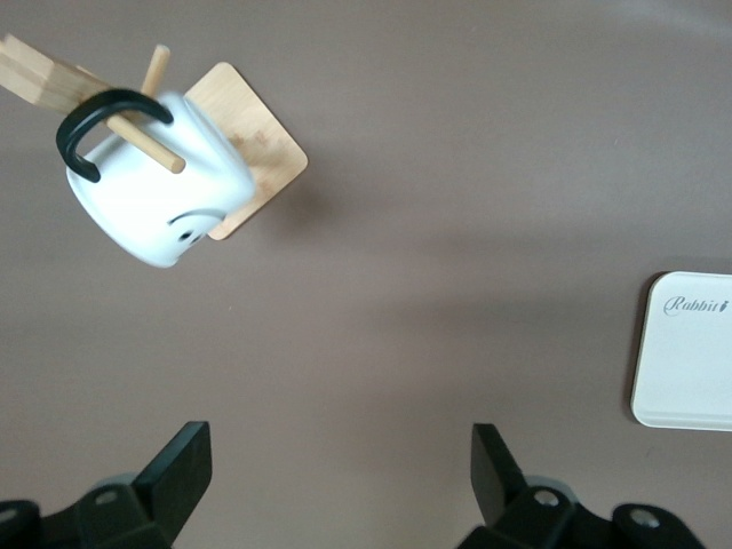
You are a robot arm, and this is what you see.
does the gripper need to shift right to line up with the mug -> no
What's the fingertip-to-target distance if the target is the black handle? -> The black handle sits 0.227 m from the gripper's fingertips.
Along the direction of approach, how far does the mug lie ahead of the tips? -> The remaining forward travel before the fingers are even with the mug is 0.129 m.
